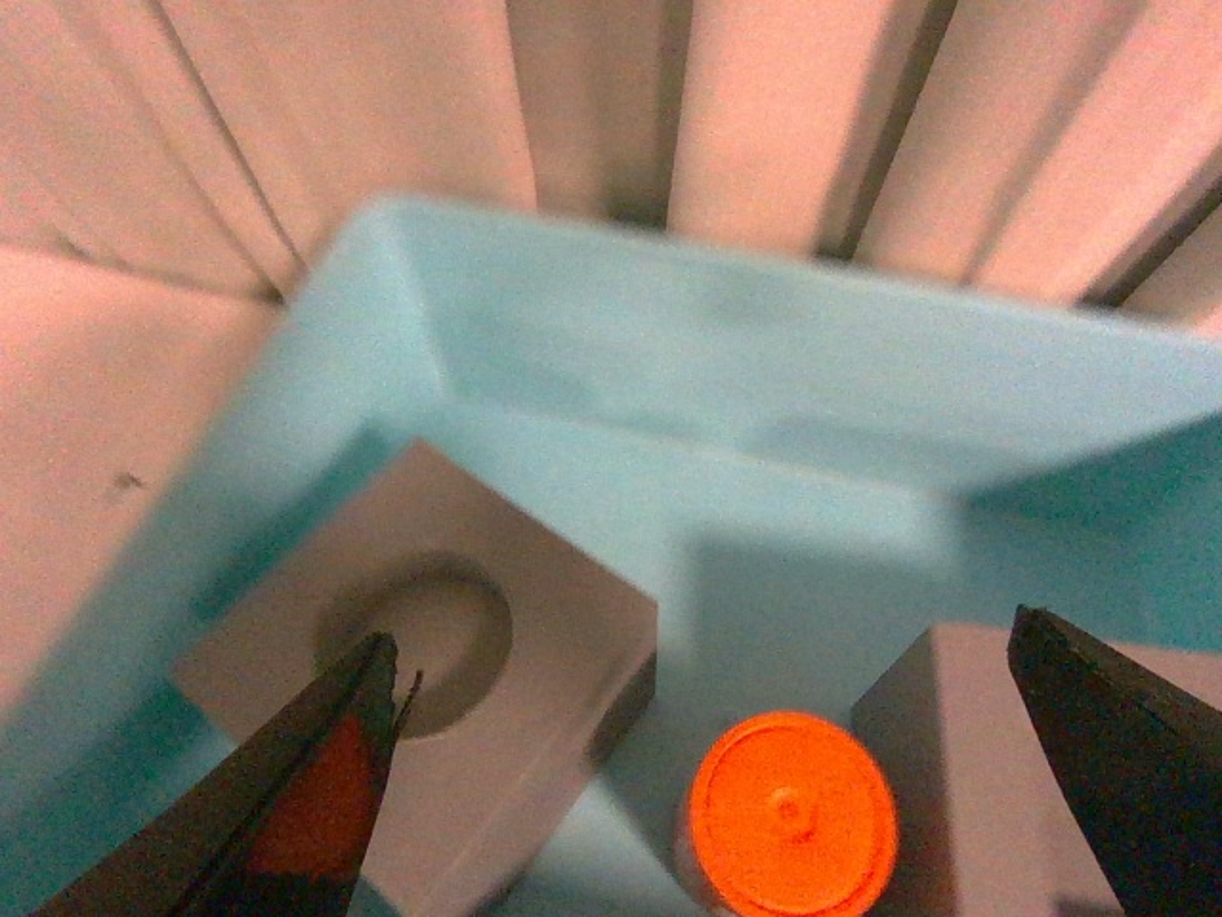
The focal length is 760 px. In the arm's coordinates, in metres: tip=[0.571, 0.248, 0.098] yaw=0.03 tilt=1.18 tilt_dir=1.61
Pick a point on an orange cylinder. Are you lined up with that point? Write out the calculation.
Orange cylinder: at (787, 830)
Spot straight below the gripper: (640, 875)
Error right in the image ≈ 0.031 m
Error up in the image ≈ -0.004 m
Image right, in the arm's axes = (cos(yaw), sin(yaw)) = (cos(0.03), sin(0.03)) = (1.000, 0.030)
Image up, in the arm's axes = (-sin(yaw), cos(yaw)) = (-0.030, 1.000)
Move = error right × image right + error up × image up = 0.031 × (1.000, 0.030) + (-0.004) × (-0.030, 1.000) = (0.031, -0.003) m
Target = tip + move = (0.571, 0.248) + (0.031, -0.003) = (0.602, 0.245) m
Length of the move = √(0.031² + (-0.003)²) = 0.031 m
Lined up (within 0.02 m)? 0.031 ≥ 0.02, so no
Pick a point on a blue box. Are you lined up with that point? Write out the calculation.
Blue box: at (833, 459)
Spot straight below the gripper: (640, 875)
Error right in the image ≈ 0.079 m
Error up in the image ≈ 0.148 m
Image right, in the arm's axes = (cos(yaw), sin(yaw)) = (cos(0.03), sin(0.03)) = (1.000, 0.030)
Image up, in the arm's axes = (-sin(yaw), cos(yaw)) = (-0.030, 1.000)
Move = error right × image right + error up × image up = 0.079 × (1.000, 0.030) + 0.148 × (-0.030, 1.000) = (0.075, 0.150) m
Target = tip + move = (0.571, 0.248) + (0.075, 0.150) = (0.646, 0.398) m
Length of the move = √(0.075² + 0.150²) = 0.168 m
Lined up (within 0.02 m)? 0.168 ≥ 0.02, so no
